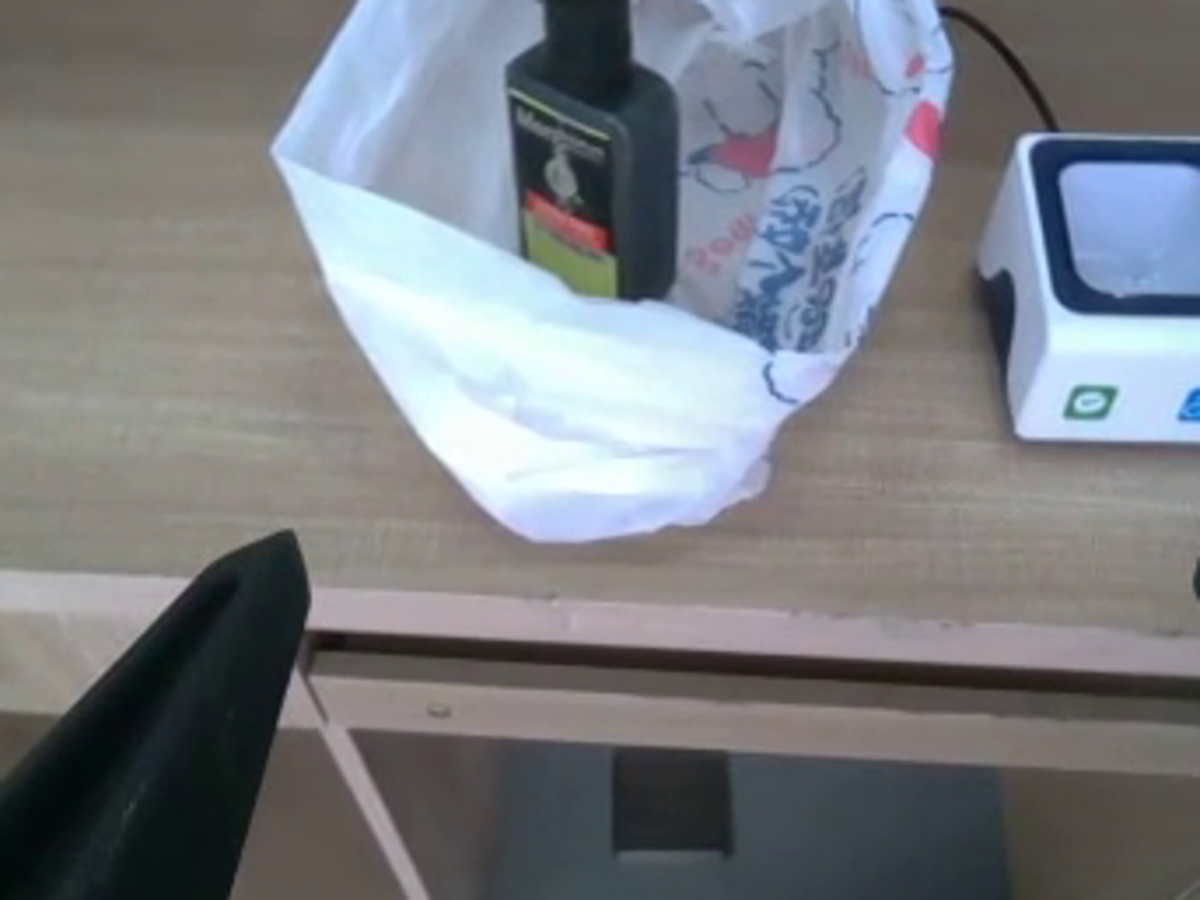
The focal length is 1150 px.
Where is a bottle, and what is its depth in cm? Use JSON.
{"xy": [589, 99], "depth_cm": 40.5}
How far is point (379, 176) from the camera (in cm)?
41.8
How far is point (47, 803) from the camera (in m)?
0.09
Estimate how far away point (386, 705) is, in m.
0.52
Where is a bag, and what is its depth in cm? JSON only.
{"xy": [596, 404], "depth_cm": 38.5}
